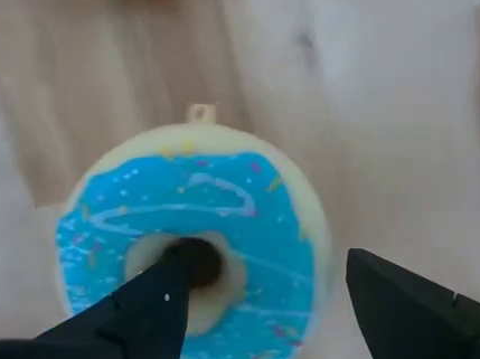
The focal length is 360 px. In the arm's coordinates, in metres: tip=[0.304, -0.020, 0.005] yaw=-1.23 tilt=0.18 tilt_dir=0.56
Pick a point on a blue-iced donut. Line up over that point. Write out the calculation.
Blue-iced donut: at (213, 209)
Spot straight below the gripper: (269, 261)
Error right in the image ≈ -0.015 m
Error up in the image ≈ 0.019 m
Image right, in the arm's axes = (cos(yaw), sin(yaw)) = (cos(-1.23), sin(-1.23)) = (0.334, -0.942)
Image up, in the arm's axes = (-sin(yaw), cos(yaw)) = (0.942, 0.334)
Move = error right * image right + error up * image up = -0.015 * (0.334, -0.942) + 0.019 * (0.942, 0.334) = (0.013, 0.020) m
New position = tip + move = (0.304, -0.020) + (0.013, 0.020) = (0.317, 0.000) m
Distance to move = sqrt(0.013^2 + 0.020^2) = 0.024 m
Lined up before the move (within 0.02 m)? 0.024 >= 0.02, so no
